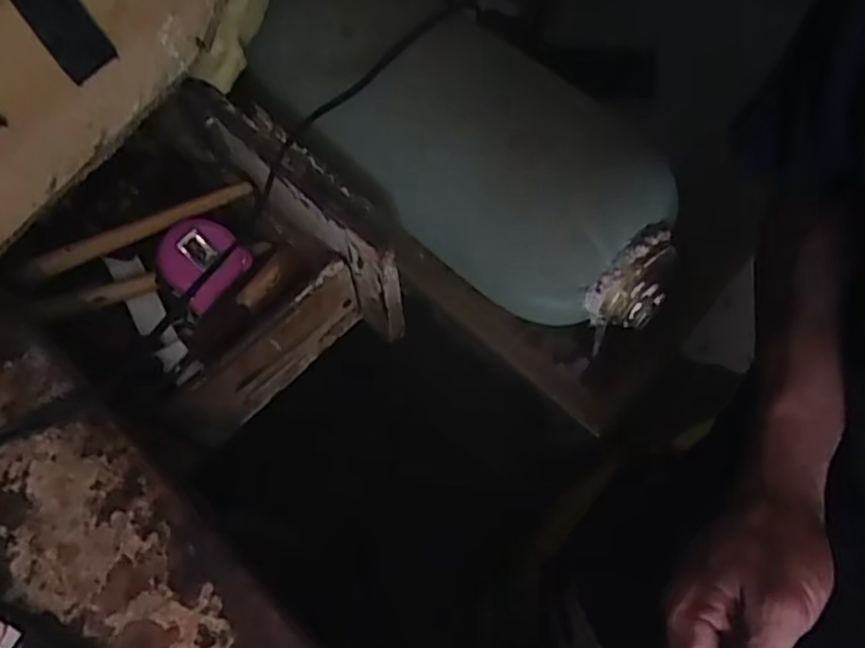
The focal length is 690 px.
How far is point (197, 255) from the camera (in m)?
0.472
